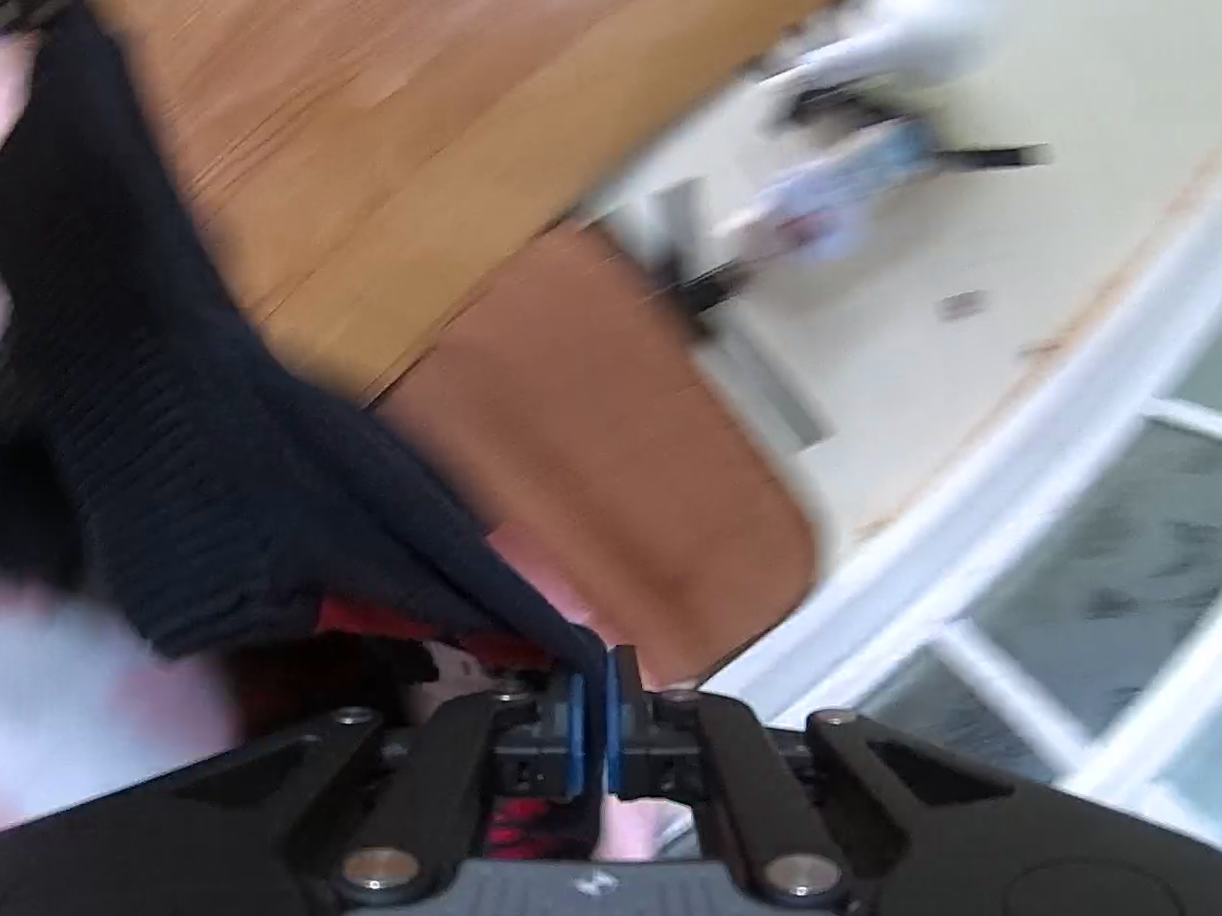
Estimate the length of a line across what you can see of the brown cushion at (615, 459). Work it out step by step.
Physical span ≈ 30.5 cm
Edges: (475, 299), (765, 630)
Apparent span = sqrt((765 - 475)^2 + (630 - 299)^2) = 440 px
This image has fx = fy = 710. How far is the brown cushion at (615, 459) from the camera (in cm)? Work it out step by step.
Depth = focal length * physical span / apparent span = 710 * 30.5 / 440 = 49.2 cm
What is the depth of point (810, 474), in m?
0.481
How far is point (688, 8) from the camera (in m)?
0.376
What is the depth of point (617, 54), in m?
0.381
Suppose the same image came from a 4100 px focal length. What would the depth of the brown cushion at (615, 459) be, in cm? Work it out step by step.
Depth = focal length * physical span / apparent span = 4100 * 30.5 / 440 = 284.2 cm
